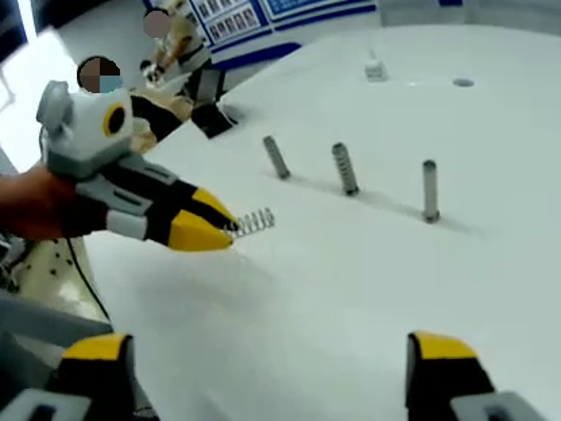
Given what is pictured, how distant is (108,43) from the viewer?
3172 mm

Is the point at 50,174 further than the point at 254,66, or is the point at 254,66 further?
the point at 254,66

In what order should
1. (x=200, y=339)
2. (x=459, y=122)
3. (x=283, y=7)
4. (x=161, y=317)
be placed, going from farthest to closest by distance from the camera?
(x=283, y=7), (x=459, y=122), (x=161, y=317), (x=200, y=339)

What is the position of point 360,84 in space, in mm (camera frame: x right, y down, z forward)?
(159, -246, 500)

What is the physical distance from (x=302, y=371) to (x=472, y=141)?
0.991ft

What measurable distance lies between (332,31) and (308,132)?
90.75 inches

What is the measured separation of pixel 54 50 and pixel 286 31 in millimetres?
3387

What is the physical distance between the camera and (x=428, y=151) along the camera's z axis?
289mm

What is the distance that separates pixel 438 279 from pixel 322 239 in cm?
11.2

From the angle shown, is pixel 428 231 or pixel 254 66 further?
pixel 254 66

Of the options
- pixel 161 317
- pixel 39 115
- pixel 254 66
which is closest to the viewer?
pixel 39 115

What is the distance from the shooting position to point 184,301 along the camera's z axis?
0.27 meters

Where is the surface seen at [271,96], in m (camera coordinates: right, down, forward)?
(-0.020, -0.270, 0.634)

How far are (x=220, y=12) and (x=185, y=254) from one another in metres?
3.40

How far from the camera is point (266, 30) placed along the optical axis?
2562 mm

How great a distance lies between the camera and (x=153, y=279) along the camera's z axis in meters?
0.31

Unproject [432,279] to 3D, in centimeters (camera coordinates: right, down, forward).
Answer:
(11.4, 5.2, 18.6)

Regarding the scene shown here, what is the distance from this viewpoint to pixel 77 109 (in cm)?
15.7

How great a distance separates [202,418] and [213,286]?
0.428ft

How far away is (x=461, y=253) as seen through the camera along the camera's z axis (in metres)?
0.19

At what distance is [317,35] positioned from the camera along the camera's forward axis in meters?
2.27

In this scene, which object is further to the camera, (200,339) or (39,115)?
(200,339)

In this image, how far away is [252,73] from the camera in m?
3.22
